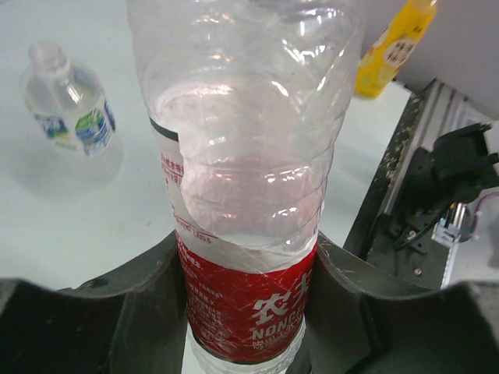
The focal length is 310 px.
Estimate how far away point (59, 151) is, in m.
0.347
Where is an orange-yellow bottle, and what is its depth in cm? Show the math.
Position in the image: (383, 60)
Opposite edges: (381, 35), (408, 56)
Apparent span = sqrt((408 - 381)**2 + (56 - 35)**2) = 34 px
Real span ~ 5.8 cm
Depth = focal length * real span / apparent span = 310 * 5.8 / 34 = 52.9 cm
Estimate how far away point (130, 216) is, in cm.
40.8
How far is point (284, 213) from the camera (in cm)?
7.3
